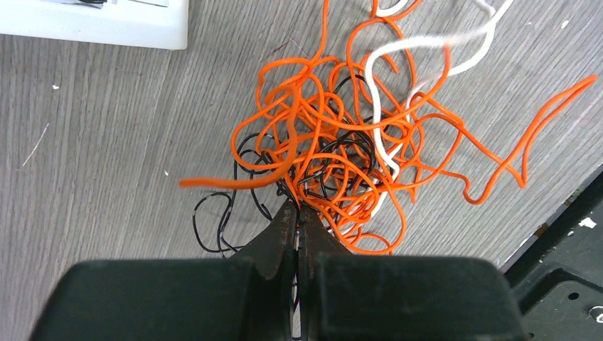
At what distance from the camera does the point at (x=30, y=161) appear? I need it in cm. 18.5
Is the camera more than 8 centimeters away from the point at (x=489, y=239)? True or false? True.
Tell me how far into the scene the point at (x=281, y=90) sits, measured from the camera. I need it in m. 0.156
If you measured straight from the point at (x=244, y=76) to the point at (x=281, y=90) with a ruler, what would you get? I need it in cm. 2.1
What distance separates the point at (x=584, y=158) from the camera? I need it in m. 0.166
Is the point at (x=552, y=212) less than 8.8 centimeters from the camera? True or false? False.
